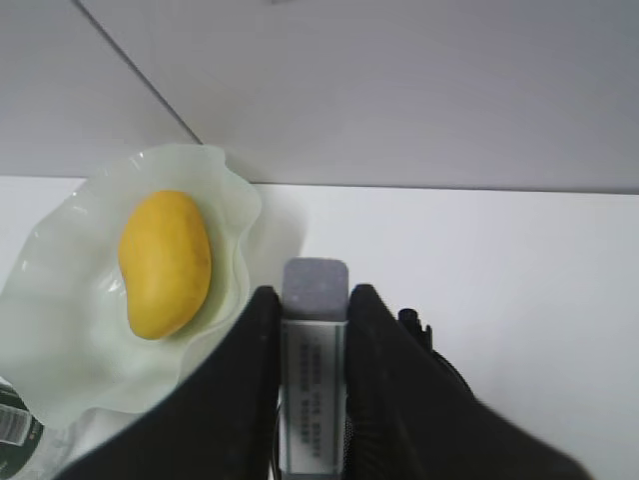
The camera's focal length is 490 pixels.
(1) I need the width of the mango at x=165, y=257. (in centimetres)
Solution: 6.5cm
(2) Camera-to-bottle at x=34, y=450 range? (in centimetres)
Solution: 32.3cm
